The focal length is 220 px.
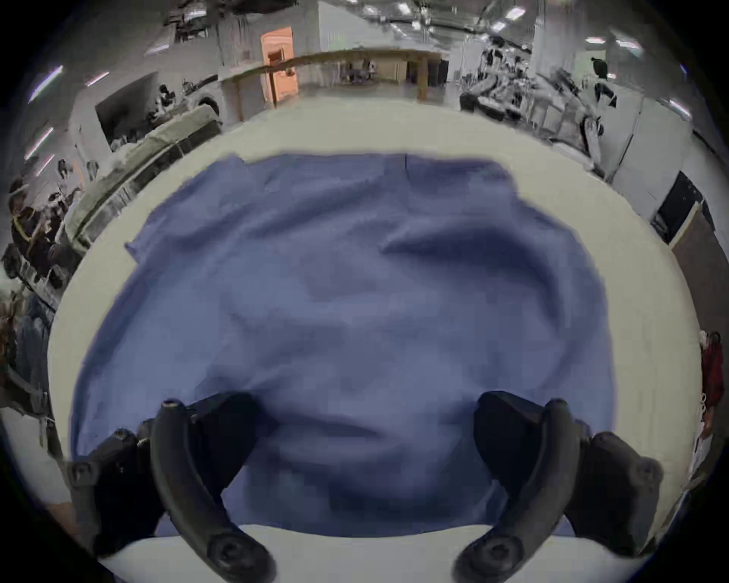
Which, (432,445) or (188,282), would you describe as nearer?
(432,445)

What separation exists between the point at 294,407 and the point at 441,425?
0.090m

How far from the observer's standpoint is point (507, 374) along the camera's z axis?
12.0cm

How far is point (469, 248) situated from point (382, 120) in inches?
14.39

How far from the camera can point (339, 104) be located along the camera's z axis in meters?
0.483

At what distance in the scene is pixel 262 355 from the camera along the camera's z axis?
130 millimetres

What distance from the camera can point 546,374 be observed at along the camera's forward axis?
0.380 ft

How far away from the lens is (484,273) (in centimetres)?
16.1

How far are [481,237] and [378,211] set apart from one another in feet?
0.322

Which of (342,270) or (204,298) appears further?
(342,270)

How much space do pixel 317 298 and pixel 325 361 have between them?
4.6 centimetres

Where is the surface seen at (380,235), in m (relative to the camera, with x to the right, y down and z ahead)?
(0.013, -0.050, 0.183)

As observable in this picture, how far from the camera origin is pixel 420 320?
0.143 meters

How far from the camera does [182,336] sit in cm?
10.6

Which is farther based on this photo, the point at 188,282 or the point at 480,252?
the point at 480,252

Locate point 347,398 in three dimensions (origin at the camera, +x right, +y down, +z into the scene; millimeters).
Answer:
(-10, 63, 118)

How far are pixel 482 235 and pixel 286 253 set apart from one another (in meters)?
0.166

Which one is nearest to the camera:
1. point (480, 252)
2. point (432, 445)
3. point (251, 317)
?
point (432, 445)

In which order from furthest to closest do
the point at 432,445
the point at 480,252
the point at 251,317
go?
the point at 480,252 > the point at 251,317 > the point at 432,445

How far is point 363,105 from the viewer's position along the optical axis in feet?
1.501

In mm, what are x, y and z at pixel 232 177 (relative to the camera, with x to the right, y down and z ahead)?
(-184, -160, 235)

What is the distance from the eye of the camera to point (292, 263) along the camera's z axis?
0.167 metres

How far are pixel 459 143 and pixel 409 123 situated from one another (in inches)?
4.71
